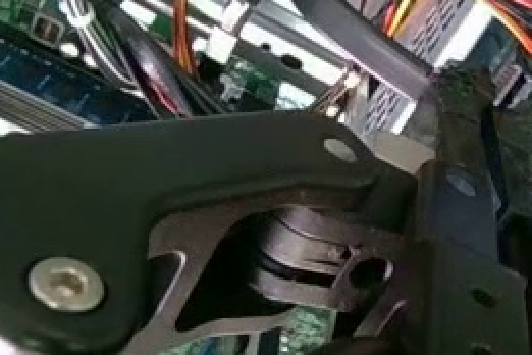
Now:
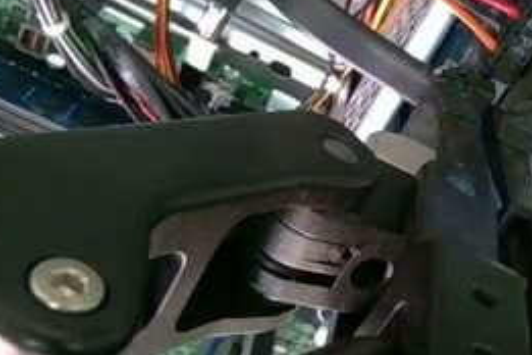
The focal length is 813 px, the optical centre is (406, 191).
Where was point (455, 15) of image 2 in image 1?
[497, 18]
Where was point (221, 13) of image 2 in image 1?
[243, 8]
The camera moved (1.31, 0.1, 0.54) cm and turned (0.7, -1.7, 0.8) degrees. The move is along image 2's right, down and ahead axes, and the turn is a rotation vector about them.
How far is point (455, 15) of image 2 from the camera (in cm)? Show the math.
Same point in image 1: (497, 18)
Lens distortion: small
Without the rotation = (497, 18) rotated by (-0.7, 1.7, -0.8) degrees = (519, 26)
Disparity in x = 519 - 455 = 64 px
Pixels from centre = 519 - 406 = 113 px
Depth = (focal length * move right - pixels from centre * move ahead) / disparity = (813 * 1.31 - 113 * 0.54) / 64 = (1065.03 - 61.02) / 64 = 1004.01 / 64 = 15.7 cm
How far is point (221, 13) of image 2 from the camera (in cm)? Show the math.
Same point in image 1: (243, 8)
Lens distortion: small
Without the rotation = (243, 8) rotated by (-0.7, 1.7, -0.8) degrees = (266, 21)
Disparity in x = 266 - 221 = 45 px
Pixels from centre = 266 - 406 = -140 px
Depth = (focal length * move right - pixels from centre * move ahead) / disparity = (813 * 1.31 - (-140) * 0.54) / 45 = (1065.03 - (-75.6)) / 45 = 1140.63 / 45 = 25.3 cm
